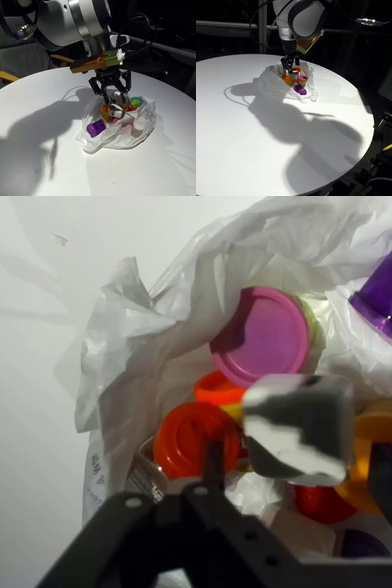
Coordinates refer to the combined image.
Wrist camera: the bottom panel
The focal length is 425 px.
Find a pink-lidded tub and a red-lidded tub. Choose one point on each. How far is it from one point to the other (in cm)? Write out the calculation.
Pink-lidded tub: pixel (263, 338), depth: about 20.7 cm
Red-lidded tub: pixel (190, 439), depth: about 21.0 cm
Offset across the image: about 6.1 cm
Depth offset = 21.0 - 20.7 = 0.3 cm
Total distance = sqrt(offset across the image^2 + depth offset^2) = sqrt(6.1^2 + 0.3^2) = 6.1 cm
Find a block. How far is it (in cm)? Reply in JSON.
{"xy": [300, 427], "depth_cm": 16.6}
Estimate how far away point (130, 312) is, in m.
0.175
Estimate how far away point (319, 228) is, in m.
0.181
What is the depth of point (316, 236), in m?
0.182
